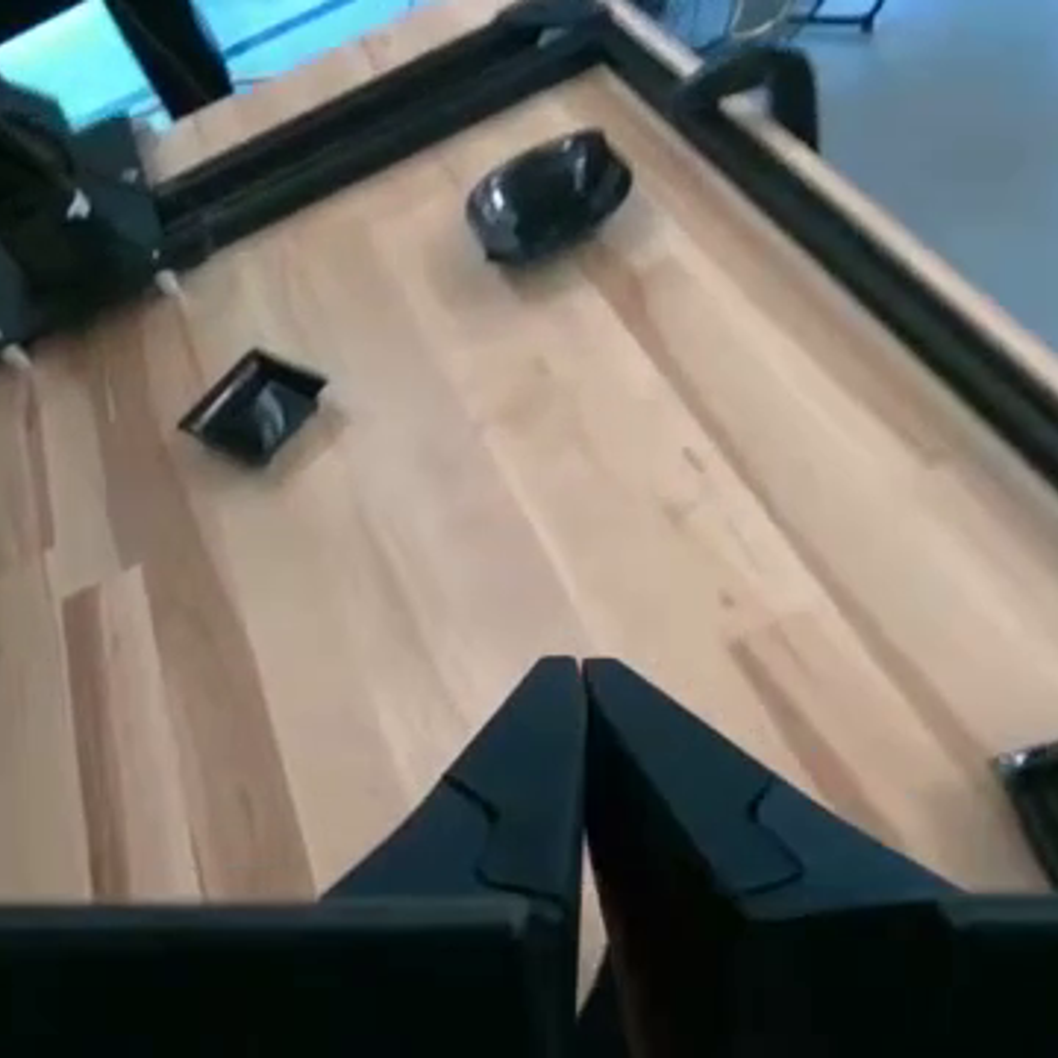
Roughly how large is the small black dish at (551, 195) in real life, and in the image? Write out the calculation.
True size ~ 8.8 cm
Edge pixels: (475, 234), (622, 161)
Size in the image = sqrt((622 - 475)**2 + (234 - 161)**2) = 164 px
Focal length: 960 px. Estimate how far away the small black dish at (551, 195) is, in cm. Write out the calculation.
Depth = focal length * true size / size in the image = 960 * 8.8 / 164 = 51.5 cm
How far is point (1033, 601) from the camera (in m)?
0.342
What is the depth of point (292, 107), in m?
0.673
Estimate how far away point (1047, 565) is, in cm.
34.8
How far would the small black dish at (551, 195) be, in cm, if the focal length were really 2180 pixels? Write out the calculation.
Depth = focal length * true size / size in the image = 2180 * 8.8 / 164 = 117.0 cm
